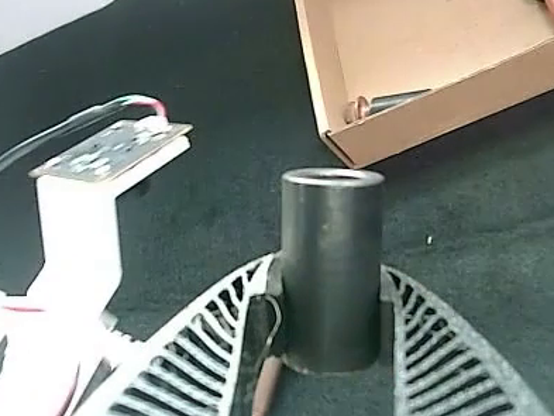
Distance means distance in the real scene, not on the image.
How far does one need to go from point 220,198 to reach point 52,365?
0.699 ft

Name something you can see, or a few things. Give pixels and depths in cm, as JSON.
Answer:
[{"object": "dark sleeve", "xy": [333, 220], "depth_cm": 11.9}]

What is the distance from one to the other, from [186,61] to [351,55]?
15.0 cm

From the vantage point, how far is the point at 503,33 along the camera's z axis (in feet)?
1.12

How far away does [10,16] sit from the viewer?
1.976 ft

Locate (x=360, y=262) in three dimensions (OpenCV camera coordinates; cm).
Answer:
(1.6, 1.1, 12.2)

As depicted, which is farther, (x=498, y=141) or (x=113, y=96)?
(x=113, y=96)

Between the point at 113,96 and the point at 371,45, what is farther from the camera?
the point at 113,96

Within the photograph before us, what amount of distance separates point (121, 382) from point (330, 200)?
4.7 cm

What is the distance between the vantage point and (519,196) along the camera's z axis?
0.31 m

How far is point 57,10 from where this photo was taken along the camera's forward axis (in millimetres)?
593

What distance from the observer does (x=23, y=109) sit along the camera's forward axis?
1.916 ft

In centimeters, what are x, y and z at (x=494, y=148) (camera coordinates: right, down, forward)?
(11.4, -3.1, 32.9)

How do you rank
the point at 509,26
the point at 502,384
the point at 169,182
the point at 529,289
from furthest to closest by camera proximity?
the point at 169,182
the point at 509,26
the point at 529,289
the point at 502,384

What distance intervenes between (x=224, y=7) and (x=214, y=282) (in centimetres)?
22.5

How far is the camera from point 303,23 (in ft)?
1.22

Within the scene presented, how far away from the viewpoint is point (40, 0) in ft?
1.92

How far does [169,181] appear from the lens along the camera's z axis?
0.44 meters
